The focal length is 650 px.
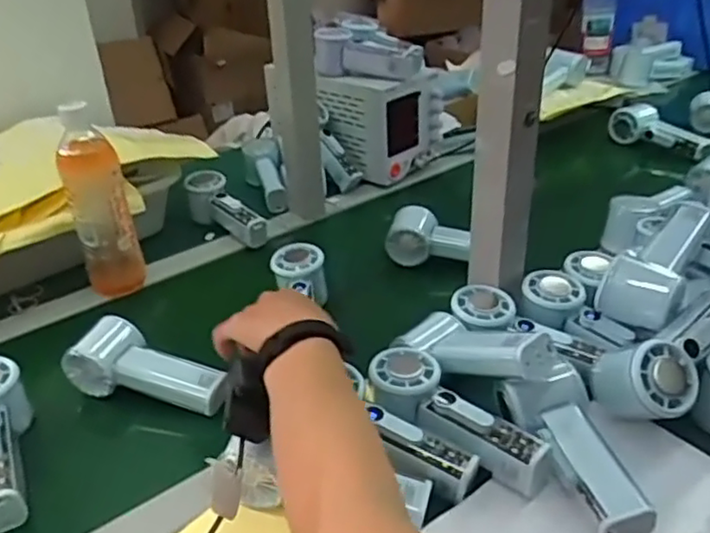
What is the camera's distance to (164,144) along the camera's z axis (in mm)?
830

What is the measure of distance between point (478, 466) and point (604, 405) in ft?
0.426

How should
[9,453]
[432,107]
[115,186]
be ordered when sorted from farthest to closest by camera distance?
[432,107] → [115,186] → [9,453]

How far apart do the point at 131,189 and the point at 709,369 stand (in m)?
0.623

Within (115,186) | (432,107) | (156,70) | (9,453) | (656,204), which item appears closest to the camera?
(9,453)

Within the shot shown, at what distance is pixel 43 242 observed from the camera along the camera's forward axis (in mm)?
717

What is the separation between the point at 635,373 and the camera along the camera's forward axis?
504 mm

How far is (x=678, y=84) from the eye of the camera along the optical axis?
4.840 feet

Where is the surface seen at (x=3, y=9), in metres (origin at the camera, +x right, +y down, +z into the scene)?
(-0.485, -0.354, 0.885)

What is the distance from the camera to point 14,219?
2.464 ft

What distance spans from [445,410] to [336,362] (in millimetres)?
114

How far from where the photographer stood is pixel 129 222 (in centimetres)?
72.3

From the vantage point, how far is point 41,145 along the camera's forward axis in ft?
2.846

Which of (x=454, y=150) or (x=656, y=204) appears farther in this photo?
(x=454, y=150)

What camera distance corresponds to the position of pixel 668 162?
3.517 feet

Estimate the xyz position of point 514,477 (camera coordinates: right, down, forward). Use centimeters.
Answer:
(11.5, 15.2, 47.8)

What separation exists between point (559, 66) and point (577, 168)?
198 mm

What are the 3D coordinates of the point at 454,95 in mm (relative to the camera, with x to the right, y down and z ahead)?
(168, -289, 1116)

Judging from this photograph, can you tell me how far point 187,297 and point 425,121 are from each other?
0.441m

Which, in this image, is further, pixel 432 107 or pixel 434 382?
pixel 432 107

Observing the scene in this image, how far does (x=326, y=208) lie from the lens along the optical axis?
3.080ft

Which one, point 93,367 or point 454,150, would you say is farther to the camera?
point 454,150

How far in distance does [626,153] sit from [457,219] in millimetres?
316
